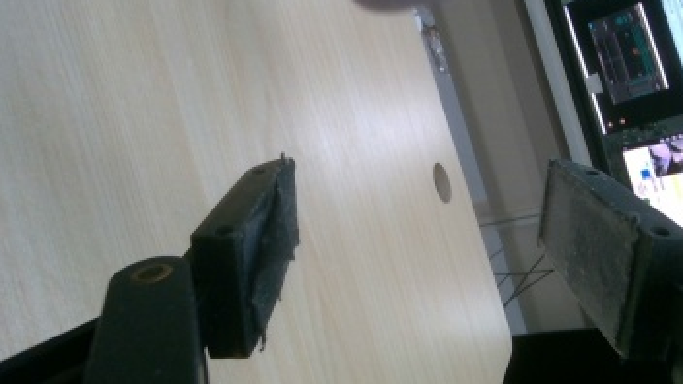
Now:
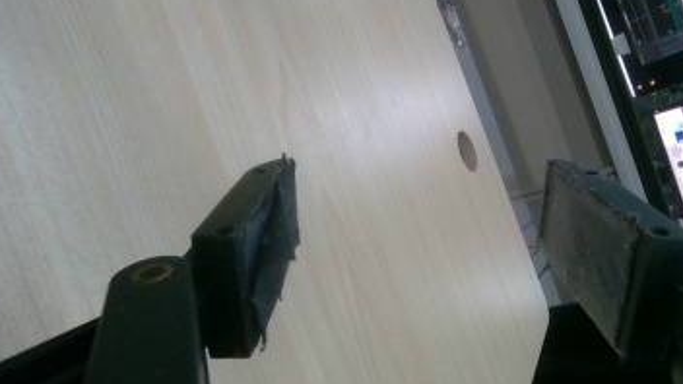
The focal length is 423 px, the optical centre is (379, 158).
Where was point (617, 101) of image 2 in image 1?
[588, 137]
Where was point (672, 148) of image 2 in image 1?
[638, 185]
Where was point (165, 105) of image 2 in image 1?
[152, 133]
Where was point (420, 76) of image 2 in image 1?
[400, 108]
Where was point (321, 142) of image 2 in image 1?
[300, 172]
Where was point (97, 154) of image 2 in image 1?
[82, 180]
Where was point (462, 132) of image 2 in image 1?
[438, 164]
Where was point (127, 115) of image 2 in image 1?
[113, 142]
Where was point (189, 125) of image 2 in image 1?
[173, 153]
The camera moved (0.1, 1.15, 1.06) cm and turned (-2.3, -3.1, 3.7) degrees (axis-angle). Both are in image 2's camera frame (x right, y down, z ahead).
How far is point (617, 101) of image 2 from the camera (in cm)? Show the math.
Match in image 1: (588, 137)
Lens distortion: small
Without the rotation = (588, 137) rotated by (2.3, 3.1, -3.7) degrees = (616, 104)
Parallax in y = 104 - 101 = 3 px, too small to triangulate
Estimated depth ~ 144.0 cm
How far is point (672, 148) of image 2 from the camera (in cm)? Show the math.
Match in image 1: (638, 185)
Lens distortion: small
Without the rotation = (638, 185) rotated by (2.3, 3.1, -3.7) degrees = (671, 151)
Parallax in y = 151 - 148 = 3 px, too small to triangulate
Estimated depth ~ 155.9 cm
